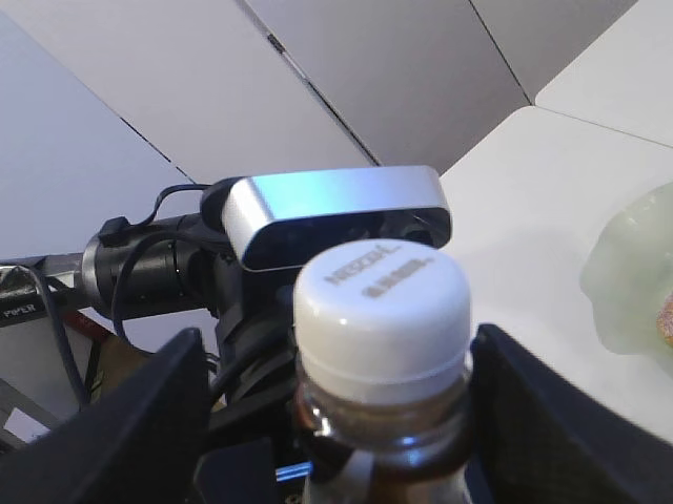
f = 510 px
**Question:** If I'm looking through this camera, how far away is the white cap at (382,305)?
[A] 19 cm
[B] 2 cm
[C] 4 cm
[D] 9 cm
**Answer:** [D]

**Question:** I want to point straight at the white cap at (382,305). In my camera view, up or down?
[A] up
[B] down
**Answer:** [A]

